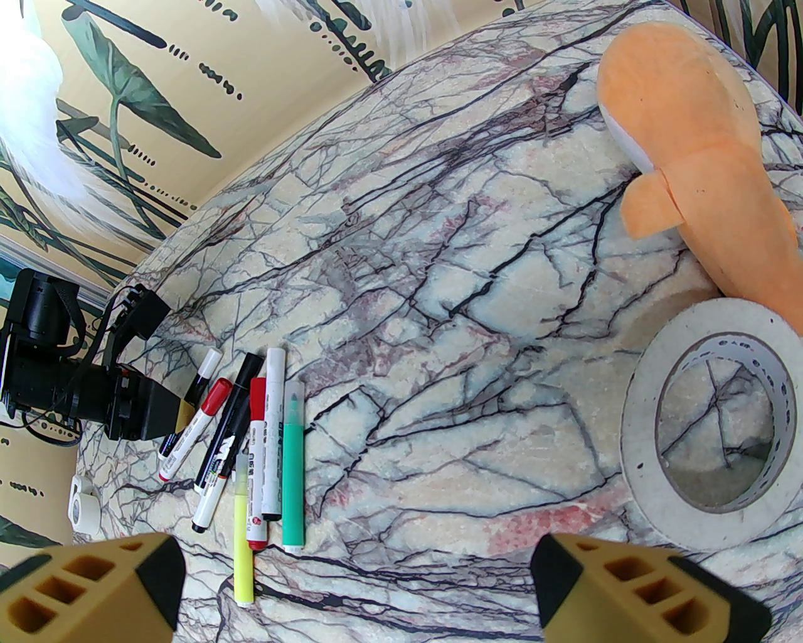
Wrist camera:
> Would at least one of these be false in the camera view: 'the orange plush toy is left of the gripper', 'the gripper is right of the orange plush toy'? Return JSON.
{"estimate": "yes"}
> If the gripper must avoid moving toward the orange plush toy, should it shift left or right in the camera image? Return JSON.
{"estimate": "left"}
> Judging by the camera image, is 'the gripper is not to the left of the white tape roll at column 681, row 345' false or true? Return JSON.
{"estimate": "false"}
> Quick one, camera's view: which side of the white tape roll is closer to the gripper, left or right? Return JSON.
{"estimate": "left"}
